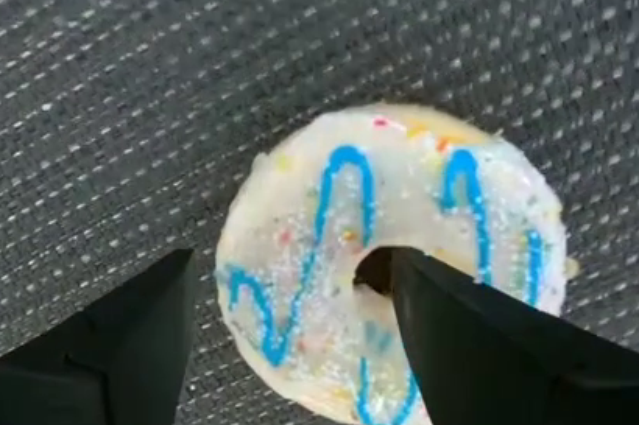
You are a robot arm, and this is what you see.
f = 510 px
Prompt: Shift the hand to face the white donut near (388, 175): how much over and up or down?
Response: 20 mm right; 20 mm up

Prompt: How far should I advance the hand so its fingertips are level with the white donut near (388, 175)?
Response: 9 mm

